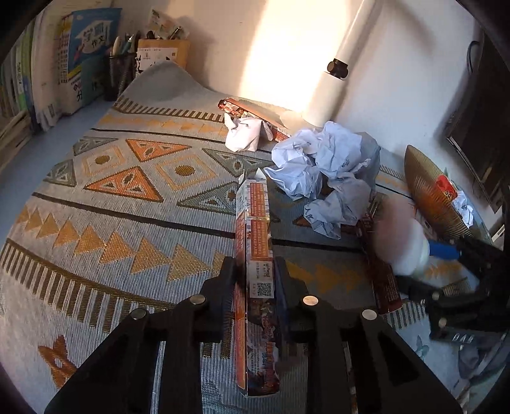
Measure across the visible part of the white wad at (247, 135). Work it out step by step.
Physical span ≈ 3.5 cm
Edge pixels: (227, 132), (259, 137)
Span in the image = √((259 - 227)² + (137 - 132)²) = 32 px
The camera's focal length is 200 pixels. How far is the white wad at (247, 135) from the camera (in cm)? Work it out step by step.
Distance = focal length × physical span / span in the image = 200 × 3.5 / 32 = 21.9 cm
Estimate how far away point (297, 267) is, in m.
0.14
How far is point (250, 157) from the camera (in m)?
0.21
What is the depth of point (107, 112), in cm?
20.7
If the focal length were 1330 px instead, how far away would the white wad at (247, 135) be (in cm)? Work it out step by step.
Distance = focal length × physical span / span in the image = 1330 × 3.5 / 32 = 145.5 cm
